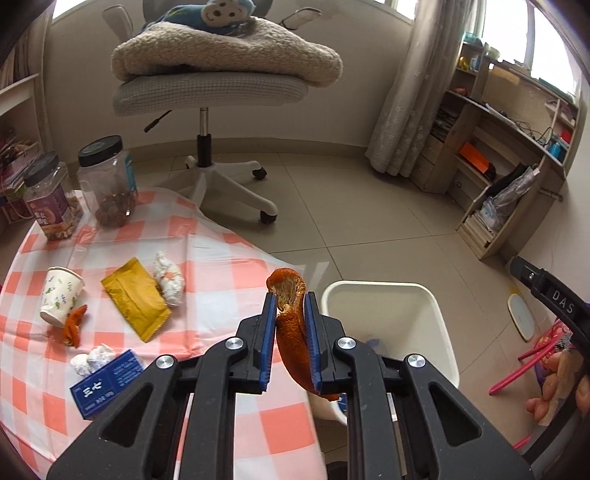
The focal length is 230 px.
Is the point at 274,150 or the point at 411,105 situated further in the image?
the point at 274,150

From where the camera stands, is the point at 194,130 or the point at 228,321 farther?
the point at 194,130

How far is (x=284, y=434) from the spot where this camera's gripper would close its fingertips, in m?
0.184

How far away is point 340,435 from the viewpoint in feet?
1.213

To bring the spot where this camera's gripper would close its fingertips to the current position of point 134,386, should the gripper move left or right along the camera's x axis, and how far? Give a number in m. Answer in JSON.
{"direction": "left", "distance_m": 0.048}

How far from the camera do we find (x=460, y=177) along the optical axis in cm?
129.4

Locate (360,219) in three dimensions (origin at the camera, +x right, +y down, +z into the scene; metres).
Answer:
(0.300, -0.106, 0.936)

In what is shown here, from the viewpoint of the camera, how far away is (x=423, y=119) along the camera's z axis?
39.18 inches

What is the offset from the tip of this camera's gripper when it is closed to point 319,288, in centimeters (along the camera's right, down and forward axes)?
(8.5, 9.5, 53.4)

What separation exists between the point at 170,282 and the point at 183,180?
57.0 cm

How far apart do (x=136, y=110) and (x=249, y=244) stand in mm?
358

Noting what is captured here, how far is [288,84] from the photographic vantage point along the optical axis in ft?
1.357

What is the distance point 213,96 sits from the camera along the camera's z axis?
0.361 meters

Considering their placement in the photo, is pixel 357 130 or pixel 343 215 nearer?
pixel 343 215

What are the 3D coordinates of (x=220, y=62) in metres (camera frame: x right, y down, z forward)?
(-0.140, -0.367, 0.332)

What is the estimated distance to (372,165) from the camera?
125.8cm

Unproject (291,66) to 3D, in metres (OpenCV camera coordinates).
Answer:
(0.002, -0.397, 0.394)

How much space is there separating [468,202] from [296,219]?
134.1 centimetres

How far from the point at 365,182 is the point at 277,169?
0.500 m

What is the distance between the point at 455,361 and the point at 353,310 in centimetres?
21.3

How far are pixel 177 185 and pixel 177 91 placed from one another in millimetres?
450

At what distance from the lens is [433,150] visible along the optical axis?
112.2 cm

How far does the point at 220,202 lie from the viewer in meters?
0.855

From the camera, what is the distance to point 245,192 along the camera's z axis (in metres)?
0.743

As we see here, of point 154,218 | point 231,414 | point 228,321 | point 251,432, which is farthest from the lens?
point 154,218

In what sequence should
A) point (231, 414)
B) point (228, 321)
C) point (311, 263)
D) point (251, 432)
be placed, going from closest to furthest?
point (231, 414)
point (251, 432)
point (228, 321)
point (311, 263)

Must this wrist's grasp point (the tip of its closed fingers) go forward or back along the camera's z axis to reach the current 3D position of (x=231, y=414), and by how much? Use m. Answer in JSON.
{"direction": "back", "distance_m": 0.082}
